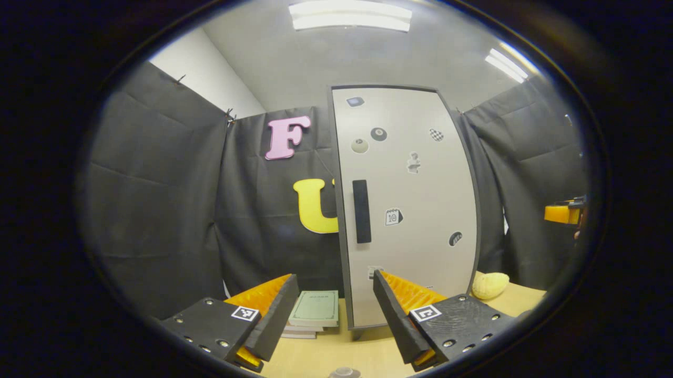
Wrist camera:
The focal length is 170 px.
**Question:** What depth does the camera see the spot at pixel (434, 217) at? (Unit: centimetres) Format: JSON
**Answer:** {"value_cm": 37.6}

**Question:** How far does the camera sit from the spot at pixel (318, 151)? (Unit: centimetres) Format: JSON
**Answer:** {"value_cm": 91.9}

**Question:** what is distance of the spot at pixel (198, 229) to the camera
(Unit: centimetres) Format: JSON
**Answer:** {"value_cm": 62.4}

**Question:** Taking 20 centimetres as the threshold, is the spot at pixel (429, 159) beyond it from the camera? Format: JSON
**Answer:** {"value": true}

